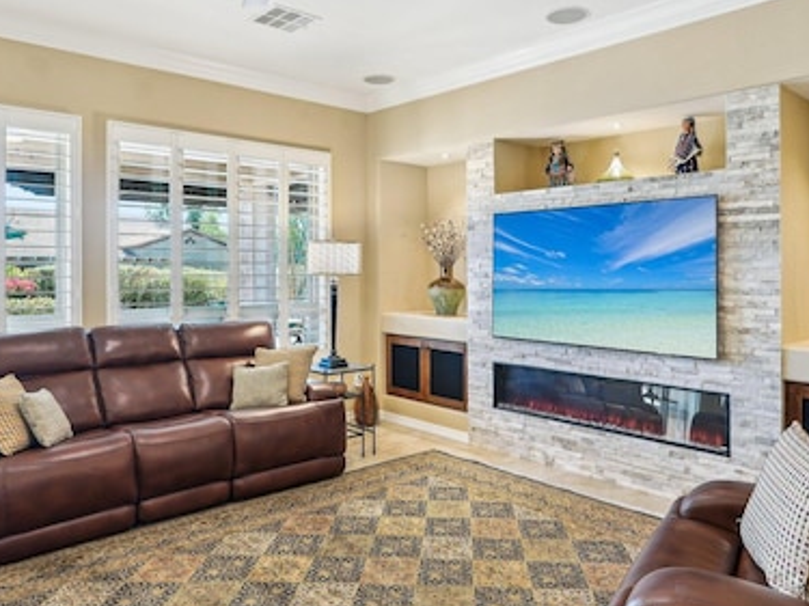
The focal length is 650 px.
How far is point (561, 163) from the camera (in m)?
5.04
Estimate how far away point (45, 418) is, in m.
3.51
